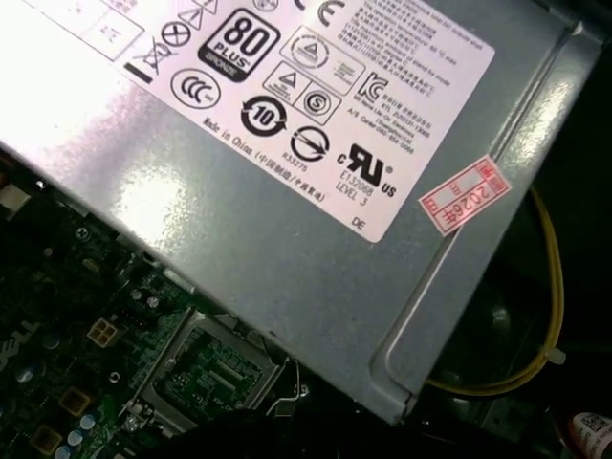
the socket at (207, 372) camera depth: 7.1 inches
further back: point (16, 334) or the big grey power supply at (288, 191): point (16, 334)
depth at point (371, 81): 2.4 inches
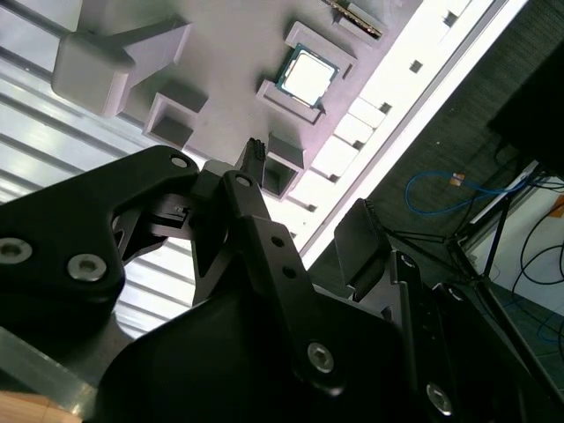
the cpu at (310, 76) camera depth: 10.7 inches
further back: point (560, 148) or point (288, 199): point (560, 148)
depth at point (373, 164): 13.1 inches
